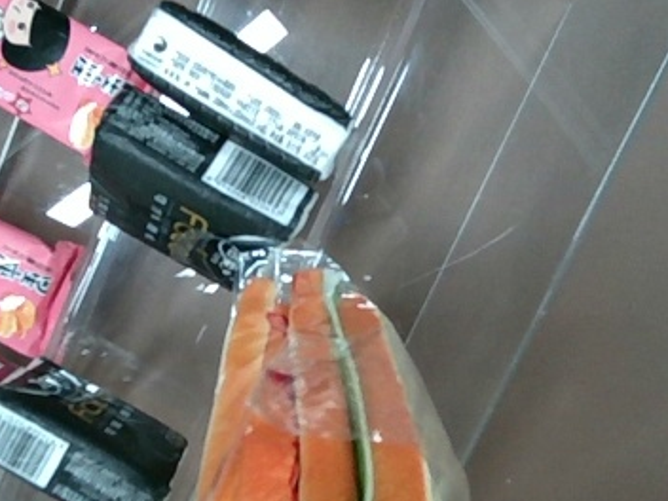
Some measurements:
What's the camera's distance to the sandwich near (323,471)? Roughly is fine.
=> 15 cm
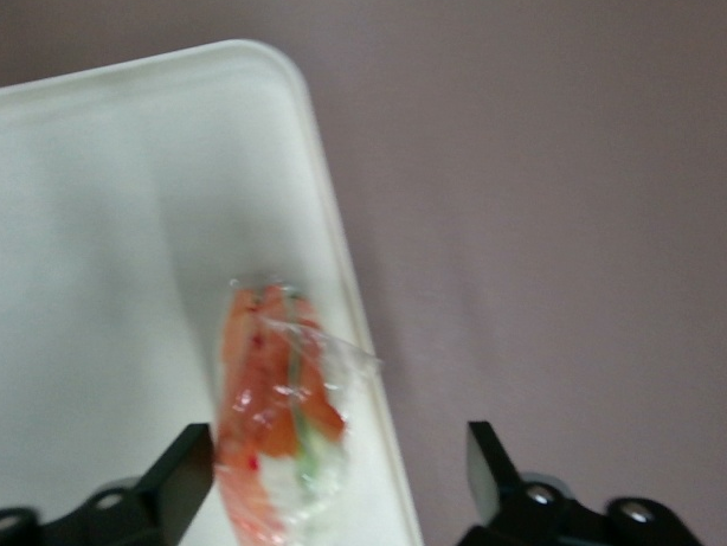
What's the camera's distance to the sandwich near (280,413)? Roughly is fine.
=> 17 cm
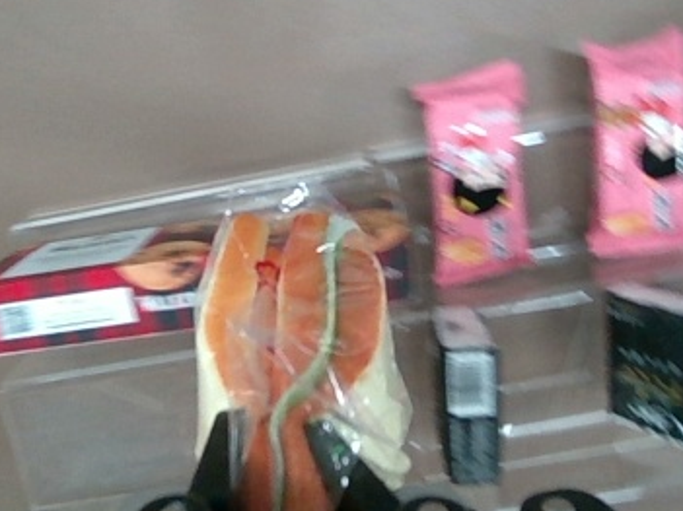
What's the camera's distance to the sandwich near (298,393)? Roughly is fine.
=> 14 cm
